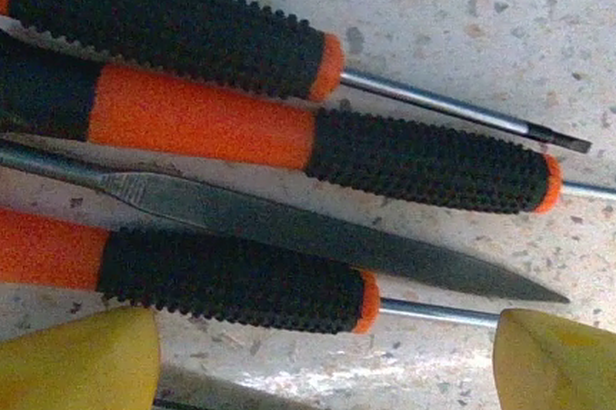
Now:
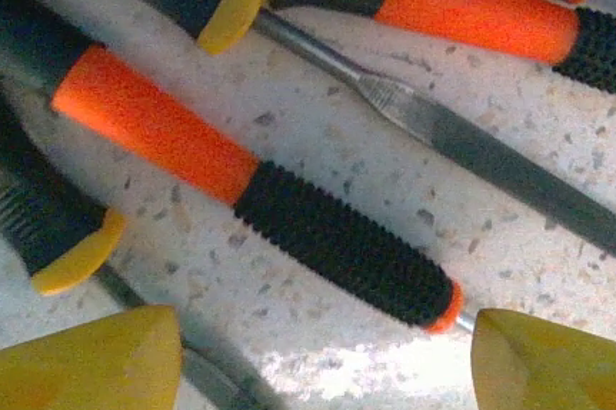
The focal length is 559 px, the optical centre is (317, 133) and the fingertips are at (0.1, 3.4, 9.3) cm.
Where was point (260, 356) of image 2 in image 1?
out of view
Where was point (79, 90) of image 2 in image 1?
out of view
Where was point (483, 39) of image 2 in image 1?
[216, 149]
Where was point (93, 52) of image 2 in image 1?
out of view
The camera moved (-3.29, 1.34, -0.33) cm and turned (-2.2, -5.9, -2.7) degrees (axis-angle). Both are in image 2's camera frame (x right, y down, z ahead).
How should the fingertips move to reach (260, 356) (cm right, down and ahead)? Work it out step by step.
Same point in image 1: out of view, so can't triangulate
Estimated depth ≈ 11.0 cm
Right of the camera = (x − centre x) × depth ÷ focal length = (260 − 317) × 11.0 ÷ 559 = -1.1 cm
Down from the camera = (y − centre y) × depth ÷ focal length = (356 − 133) × 11.0 ÷ 559 = 4.4 cm
From the fingertips = (right, down, depth) − fingertips = (-1.1, 4.4, 11.0) − (0.1, 3.4, 9.3) = (-1.2, 1.0, 1.7) cm
Between the fingers? maybe
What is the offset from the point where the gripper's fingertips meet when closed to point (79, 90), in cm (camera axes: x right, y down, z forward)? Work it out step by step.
Same point in image 1: out of view, so can't triangulate
Estimated depth ≈ 8.1 cm
Right of the camera = (x − centre x) × depth ÷ focal length = (79 − 317) × 8.1 ÷ 559 = -3.4 cm
Down from the camera = (y − centre y) × depth ÷ focal length = (90 − 133) × 8.1 ÷ 559 = -0.6 cm
From the fingertips = (right, down, depth) − fingertips = (-3.4, -0.6, 8.1) − (0.1, 3.4, 9.3) = (-3.5, -4.0, -1.2) cm
Between the fingers? no
